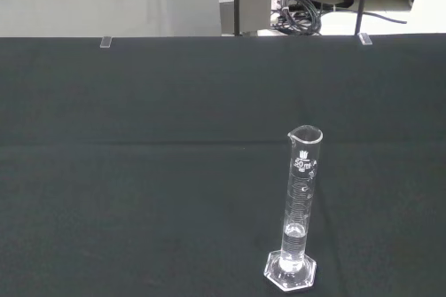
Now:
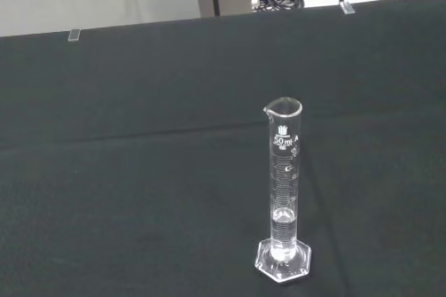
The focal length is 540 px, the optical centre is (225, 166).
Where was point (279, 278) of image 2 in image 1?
[285, 287]
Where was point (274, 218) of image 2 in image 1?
[286, 232]
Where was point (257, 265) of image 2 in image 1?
[266, 273]
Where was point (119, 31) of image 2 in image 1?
[148, 42]
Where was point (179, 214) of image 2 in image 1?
[196, 220]
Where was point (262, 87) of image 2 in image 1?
[279, 108]
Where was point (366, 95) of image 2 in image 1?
[377, 124]
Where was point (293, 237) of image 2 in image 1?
[302, 251]
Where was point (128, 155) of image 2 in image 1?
[151, 161]
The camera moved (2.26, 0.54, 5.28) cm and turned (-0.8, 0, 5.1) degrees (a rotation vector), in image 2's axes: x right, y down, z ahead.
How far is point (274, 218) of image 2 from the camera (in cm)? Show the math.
Same point in image 1: (286, 232)
Lens distortion: small
Without the rotation = (286, 232) rotated by (0.8, 0, -5.1) degrees = (291, 219)
Disparity in x = 291 - 274 = 17 px
Pixels from centre = 291 - 225 = 66 px
Depth = (focal length * move right - pixels from centre * move ahead) / disparity = (540 * 2.26 - 66 * 5.28) / 17 = (1220.4 - 348.48) / 17 = 871.92 / 17 = 51.3 cm
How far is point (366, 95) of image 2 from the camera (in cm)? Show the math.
Same point in image 1: (377, 124)
Lens distortion: small
Without the rotation = (377, 124) rotated by (0.8, 0, -5.1) degrees = (373, 103)
Disparity in y = 103 - 95 = 8 px, too small to triangulate
Estimated depth ~ 78.8 cm
